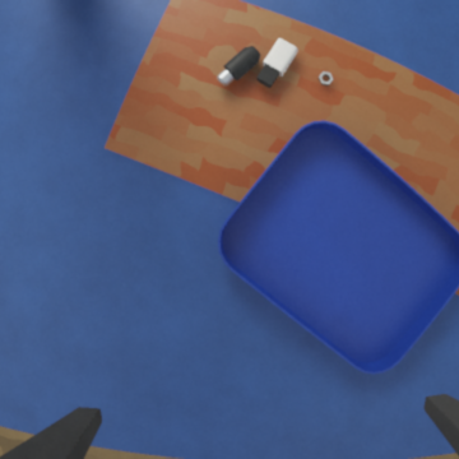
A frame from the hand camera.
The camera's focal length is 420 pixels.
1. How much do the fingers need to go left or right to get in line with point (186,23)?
Left by 59 millimeters.
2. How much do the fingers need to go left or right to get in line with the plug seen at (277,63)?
Right by 33 millimeters.
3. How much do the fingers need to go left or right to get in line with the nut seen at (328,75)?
Right by 86 millimeters.
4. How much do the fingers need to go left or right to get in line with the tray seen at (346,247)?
Right by 103 millimeters.
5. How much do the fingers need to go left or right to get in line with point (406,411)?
Right by 188 millimeters.
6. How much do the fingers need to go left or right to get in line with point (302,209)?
Right by 58 millimeters.
